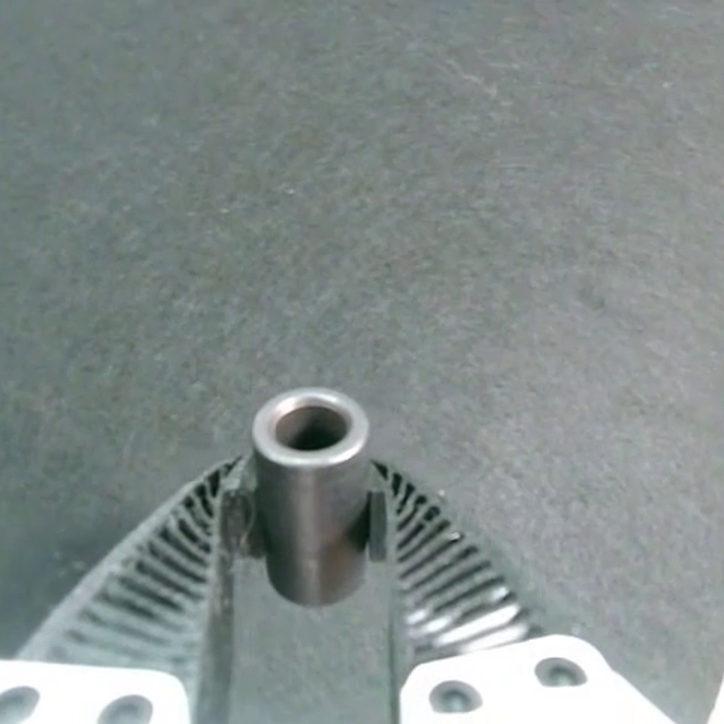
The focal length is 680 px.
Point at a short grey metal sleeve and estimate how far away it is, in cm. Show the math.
Pixel: (311, 528)
Opposite edges: (257, 496), (367, 496)
Size in pixels = 367 - 257 = 110 px
Physical size ≈ 1.9 cm
Depth = focal length * physical size / size in pixels = 680 * 1.9 / 110 = 11.7 cm
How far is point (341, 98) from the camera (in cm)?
21.9
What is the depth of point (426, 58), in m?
0.235
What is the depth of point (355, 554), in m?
0.123
